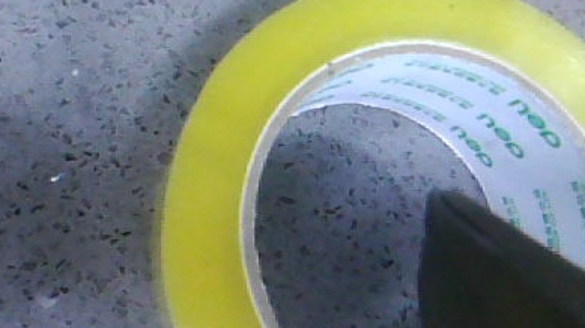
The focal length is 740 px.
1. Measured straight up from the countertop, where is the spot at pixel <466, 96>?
The spot at pixel <466, 96> is 22 millimetres above the countertop.
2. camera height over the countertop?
The lens's height over the countertop is 187 millimetres.
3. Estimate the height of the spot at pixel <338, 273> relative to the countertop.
Relative to the countertop, the height of the spot at pixel <338, 273> is 0 millimetres.
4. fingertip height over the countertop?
The tool tip's height over the countertop is 67 millimetres.
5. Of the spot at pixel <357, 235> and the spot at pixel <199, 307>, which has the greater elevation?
Of the spot at pixel <357, 235> and the spot at pixel <199, 307>, the spot at pixel <199, 307> is higher.
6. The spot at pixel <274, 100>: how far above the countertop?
The spot at pixel <274, 100> is 41 millimetres above the countertop.
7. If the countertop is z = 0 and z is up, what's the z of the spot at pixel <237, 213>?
The spot at pixel <237, 213> is 41 millimetres above the countertop.
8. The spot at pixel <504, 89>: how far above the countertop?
Relative to the countertop, the height of the spot at pixel <504, 89> is 33 millimetres.
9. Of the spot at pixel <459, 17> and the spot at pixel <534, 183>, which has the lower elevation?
Of the spot at pixel <459, 17> and the spot at pixel <534, 183>, the spot at pixel <534, 183> is lower.
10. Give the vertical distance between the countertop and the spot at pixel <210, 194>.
Measured up from the countertop, the spot at pixel <210, 194> is at 40 millimetres.
